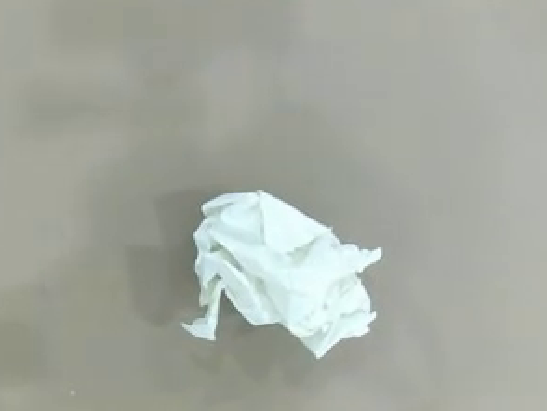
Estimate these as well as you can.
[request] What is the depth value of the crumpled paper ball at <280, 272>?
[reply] It's about 203 mm away.
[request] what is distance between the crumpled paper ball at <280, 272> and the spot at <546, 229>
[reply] Looks like 115 mm.
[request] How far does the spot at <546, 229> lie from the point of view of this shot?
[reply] Close to 250 mm.
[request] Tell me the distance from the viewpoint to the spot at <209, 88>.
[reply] The camera is 222 mm from the spot at <209, 88>.
